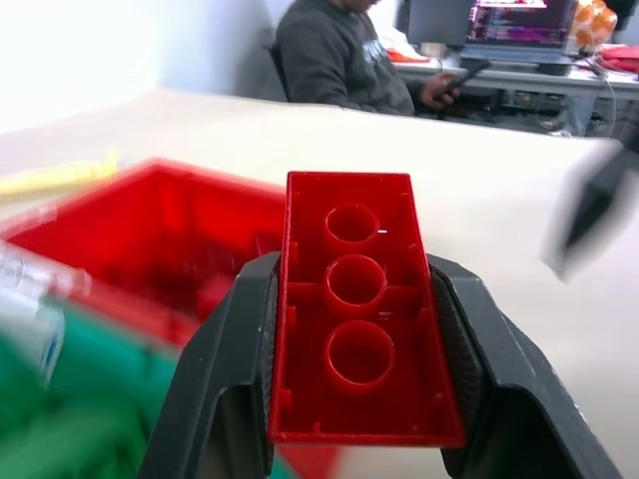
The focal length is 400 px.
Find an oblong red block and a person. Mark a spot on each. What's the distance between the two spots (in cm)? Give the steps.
Oblong red block: at (359, 310), depth ≈ 8.2 cm
Person: at (343, 60), depth ≈ 95.5 cm
Difference across the image ≈ 45.6 cm
Depth difference = 95.5 − 8.2 = 87.3 cm
Straight-line distance = √(difference across the image² + depth difference²) = √(45.6² + 87.3²) = 98.5 cm
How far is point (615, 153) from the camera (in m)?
0.166
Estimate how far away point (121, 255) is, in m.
0.249
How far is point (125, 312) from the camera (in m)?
0.152
